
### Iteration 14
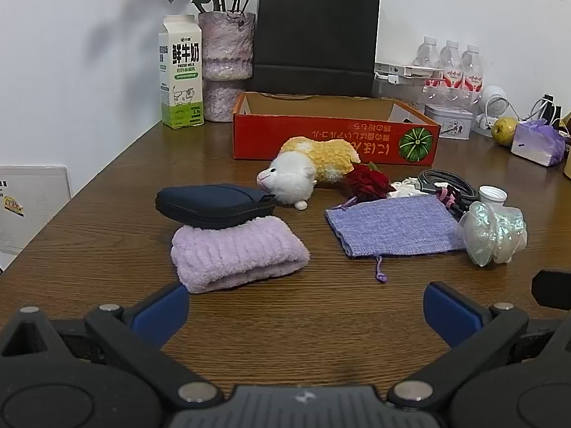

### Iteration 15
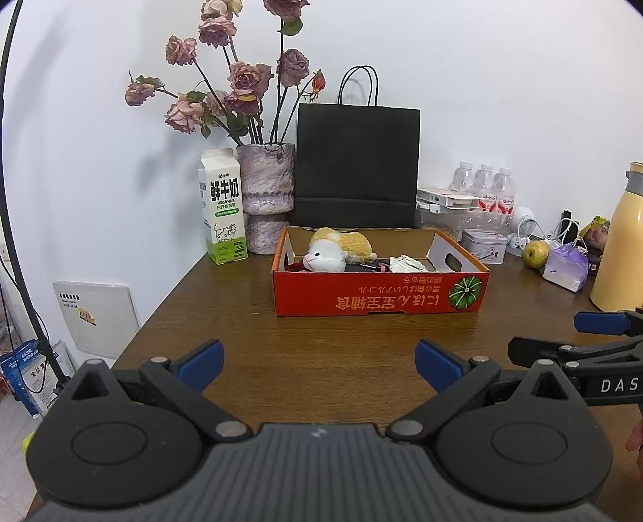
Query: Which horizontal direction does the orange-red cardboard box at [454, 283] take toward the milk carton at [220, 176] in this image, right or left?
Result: left
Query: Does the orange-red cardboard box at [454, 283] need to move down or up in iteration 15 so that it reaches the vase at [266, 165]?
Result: up
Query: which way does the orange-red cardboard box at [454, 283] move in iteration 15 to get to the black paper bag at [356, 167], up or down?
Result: up
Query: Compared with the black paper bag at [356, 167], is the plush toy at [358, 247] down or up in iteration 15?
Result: down
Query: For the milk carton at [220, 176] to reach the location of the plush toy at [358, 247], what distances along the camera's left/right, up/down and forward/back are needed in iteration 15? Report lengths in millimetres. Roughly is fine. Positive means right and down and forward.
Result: [255, 142, -53]
